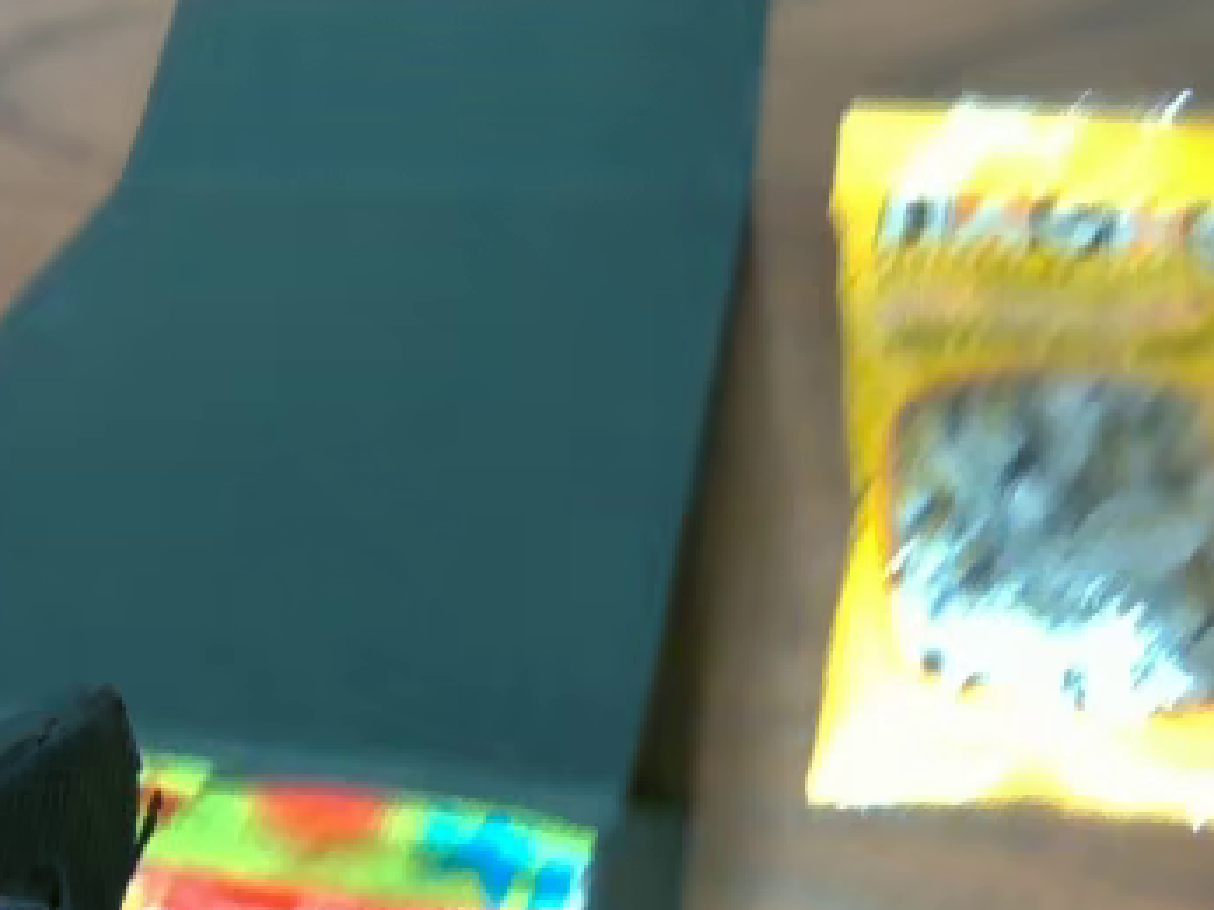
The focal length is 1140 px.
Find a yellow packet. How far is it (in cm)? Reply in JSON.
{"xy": [1075, 607], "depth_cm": 24.4}
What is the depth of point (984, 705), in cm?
24.5
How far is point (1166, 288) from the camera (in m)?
0.26
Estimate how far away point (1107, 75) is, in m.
0.32
